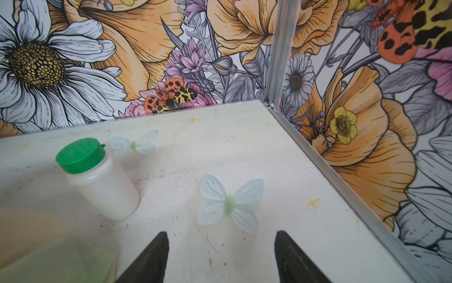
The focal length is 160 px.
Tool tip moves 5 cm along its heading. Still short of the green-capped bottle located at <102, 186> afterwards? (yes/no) Yes
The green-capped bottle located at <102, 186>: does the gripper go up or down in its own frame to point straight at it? Down
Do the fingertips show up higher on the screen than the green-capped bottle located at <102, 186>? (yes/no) No
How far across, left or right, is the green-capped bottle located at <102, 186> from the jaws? Left by 13.4 cm
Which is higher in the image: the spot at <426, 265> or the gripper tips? The gripper tips
